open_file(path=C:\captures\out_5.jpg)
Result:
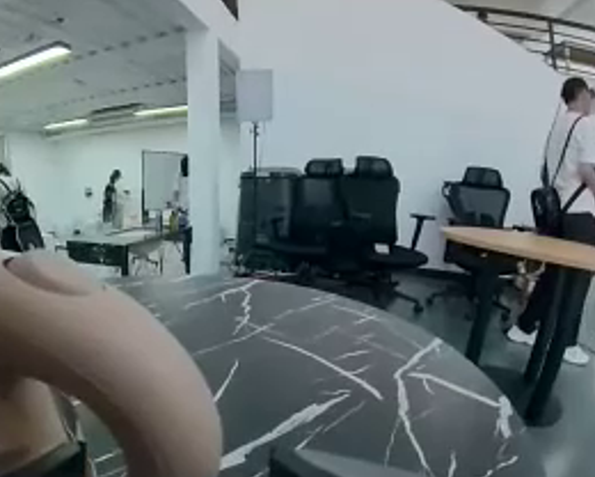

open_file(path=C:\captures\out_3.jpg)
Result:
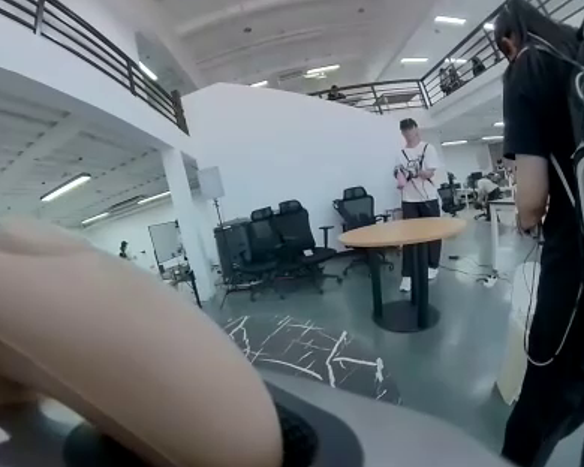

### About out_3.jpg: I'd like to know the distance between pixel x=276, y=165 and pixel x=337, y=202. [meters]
1.25

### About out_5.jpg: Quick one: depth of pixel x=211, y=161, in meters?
3.15

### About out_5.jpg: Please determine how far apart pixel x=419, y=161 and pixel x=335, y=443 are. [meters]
3.87

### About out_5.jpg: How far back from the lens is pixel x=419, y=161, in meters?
3.79

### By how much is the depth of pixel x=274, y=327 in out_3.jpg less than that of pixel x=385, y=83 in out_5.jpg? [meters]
3.06

